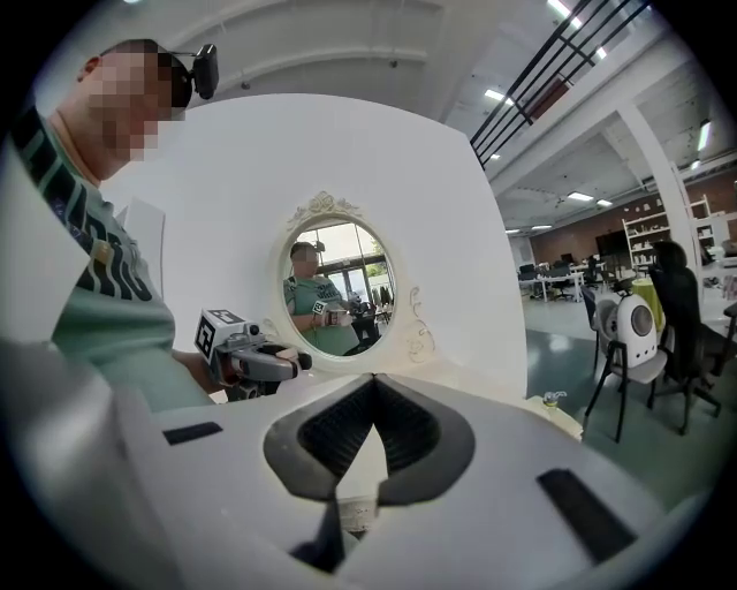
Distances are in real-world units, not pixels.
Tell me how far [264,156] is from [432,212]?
2.841 ft

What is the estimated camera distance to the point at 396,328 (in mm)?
659

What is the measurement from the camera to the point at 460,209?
2.465ft

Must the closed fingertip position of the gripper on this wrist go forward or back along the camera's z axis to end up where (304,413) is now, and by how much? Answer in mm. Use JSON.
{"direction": "back", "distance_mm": 53}

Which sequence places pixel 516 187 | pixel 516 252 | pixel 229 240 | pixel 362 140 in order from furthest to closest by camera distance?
pixel 516 252 > pixel 516 187 > pixel 362 140 > pixel 229 240

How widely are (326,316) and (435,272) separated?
0.49 meters

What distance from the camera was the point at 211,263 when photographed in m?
0.61

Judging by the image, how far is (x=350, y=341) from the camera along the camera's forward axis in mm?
678

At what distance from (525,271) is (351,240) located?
6208mm

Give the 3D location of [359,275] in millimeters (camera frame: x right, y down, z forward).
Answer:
(-44, -60, 703)

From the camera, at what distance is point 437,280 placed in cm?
71.5

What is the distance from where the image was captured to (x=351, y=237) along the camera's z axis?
27.78 inches

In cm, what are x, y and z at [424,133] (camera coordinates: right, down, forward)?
(30.5, -89.5, 76.4)

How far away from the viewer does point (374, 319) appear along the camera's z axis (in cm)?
69.1

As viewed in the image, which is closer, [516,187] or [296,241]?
[296,241]

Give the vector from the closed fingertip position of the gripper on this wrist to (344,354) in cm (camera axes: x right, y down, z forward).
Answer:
(-9.6, 20.2, 56.2)

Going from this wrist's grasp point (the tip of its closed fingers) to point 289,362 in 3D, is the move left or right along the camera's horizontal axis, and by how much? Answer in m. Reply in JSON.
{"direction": "left", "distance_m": 0.100}

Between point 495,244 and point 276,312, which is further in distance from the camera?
point 495,244

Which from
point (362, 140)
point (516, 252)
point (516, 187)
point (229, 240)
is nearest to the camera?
point (229, 240)

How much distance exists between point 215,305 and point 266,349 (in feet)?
1.99

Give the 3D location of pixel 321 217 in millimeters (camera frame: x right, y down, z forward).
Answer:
(-200, -302, 670)

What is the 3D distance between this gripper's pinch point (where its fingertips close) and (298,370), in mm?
171

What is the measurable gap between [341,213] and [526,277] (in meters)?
6.08

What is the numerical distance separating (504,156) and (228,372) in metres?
3.63

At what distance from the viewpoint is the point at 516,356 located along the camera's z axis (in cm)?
75.5

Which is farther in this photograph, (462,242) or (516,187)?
(516,187)

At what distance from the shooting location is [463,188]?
76.4 cm
